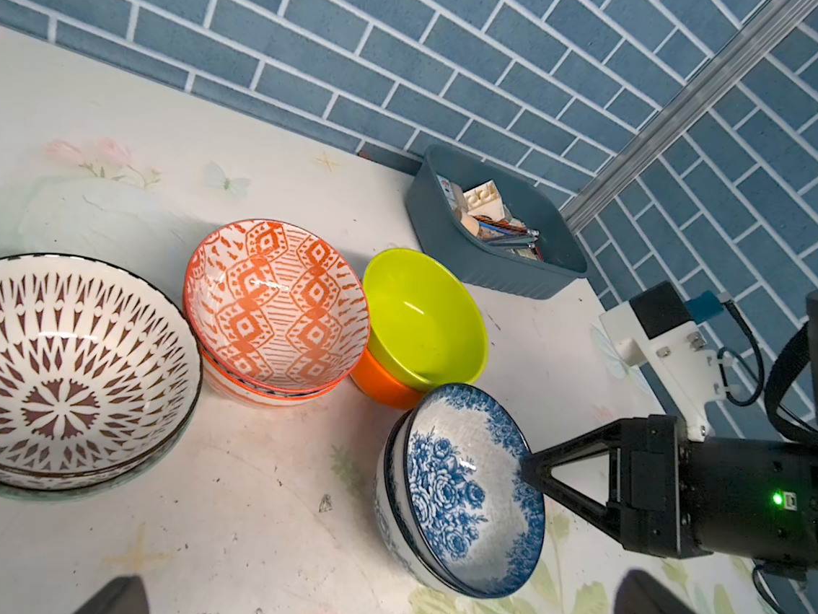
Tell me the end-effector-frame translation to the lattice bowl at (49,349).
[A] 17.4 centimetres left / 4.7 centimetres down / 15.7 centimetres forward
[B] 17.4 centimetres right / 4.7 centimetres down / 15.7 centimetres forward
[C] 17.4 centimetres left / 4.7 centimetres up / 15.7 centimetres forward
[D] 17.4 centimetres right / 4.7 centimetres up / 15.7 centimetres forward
A

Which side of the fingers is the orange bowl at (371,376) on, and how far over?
0.4 centimetres left

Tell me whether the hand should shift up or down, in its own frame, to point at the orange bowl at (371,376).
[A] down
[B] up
A

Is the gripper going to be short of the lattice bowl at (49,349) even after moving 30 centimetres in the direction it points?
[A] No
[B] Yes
A

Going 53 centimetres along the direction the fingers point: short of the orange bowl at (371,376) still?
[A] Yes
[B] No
B

